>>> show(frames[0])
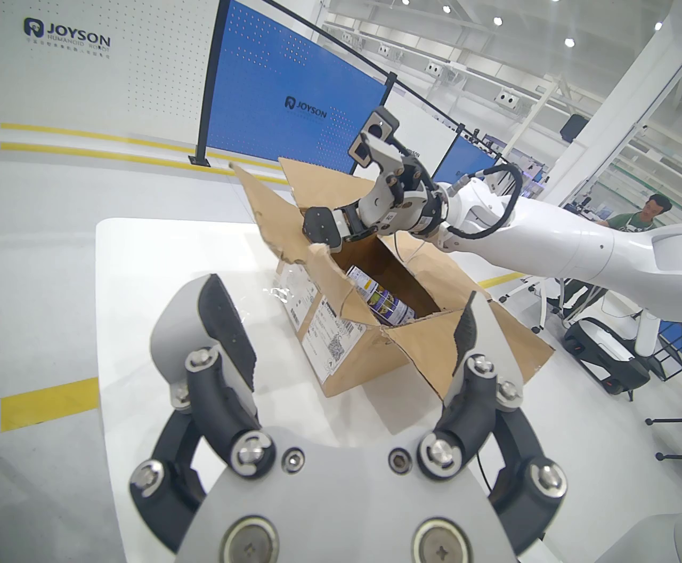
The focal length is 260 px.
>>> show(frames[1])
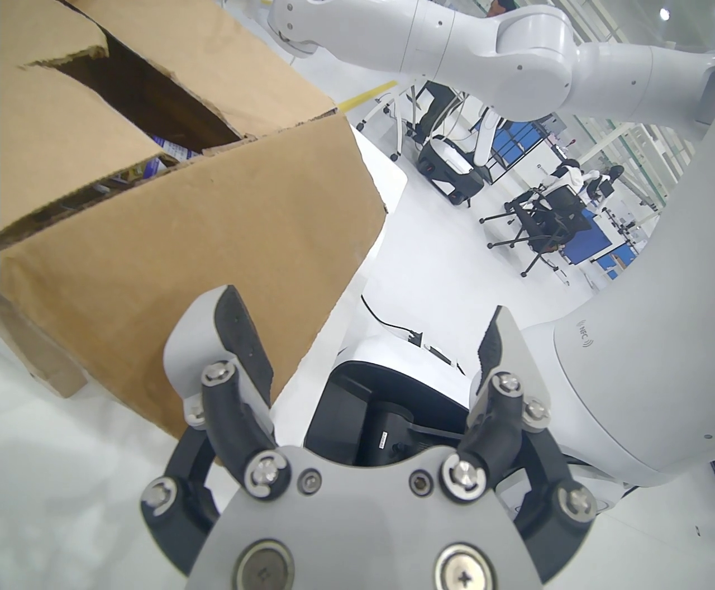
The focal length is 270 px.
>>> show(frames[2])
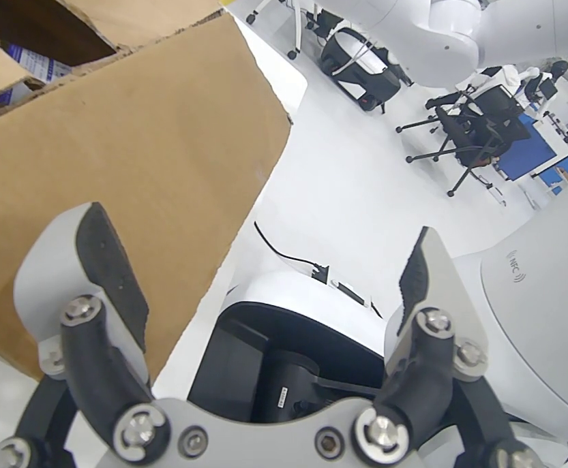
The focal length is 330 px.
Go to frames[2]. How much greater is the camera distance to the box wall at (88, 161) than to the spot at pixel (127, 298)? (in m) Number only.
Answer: 0.04
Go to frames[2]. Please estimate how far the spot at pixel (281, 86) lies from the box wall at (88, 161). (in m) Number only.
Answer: 0.60
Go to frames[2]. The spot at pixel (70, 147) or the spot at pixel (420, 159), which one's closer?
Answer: spot at pixel (70, 147)
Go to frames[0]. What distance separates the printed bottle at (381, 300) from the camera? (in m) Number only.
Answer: 0.47
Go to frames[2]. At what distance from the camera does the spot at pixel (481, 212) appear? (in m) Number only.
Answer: 3.25
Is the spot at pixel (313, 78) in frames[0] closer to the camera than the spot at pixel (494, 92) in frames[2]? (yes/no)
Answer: Yes.
